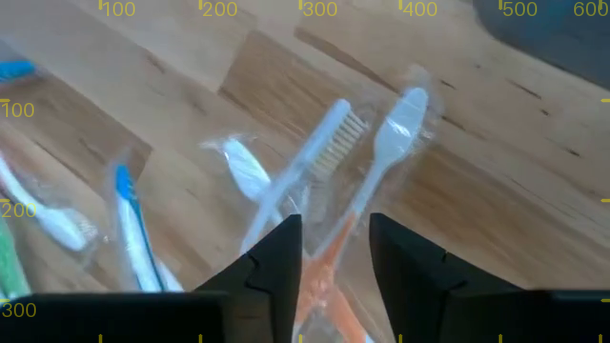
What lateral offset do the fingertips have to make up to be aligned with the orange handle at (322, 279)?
left 0.5 cm
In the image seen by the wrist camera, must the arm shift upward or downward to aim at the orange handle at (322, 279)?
down
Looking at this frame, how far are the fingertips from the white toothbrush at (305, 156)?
~4.7 cm
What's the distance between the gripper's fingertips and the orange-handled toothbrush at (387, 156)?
~4.4 cm
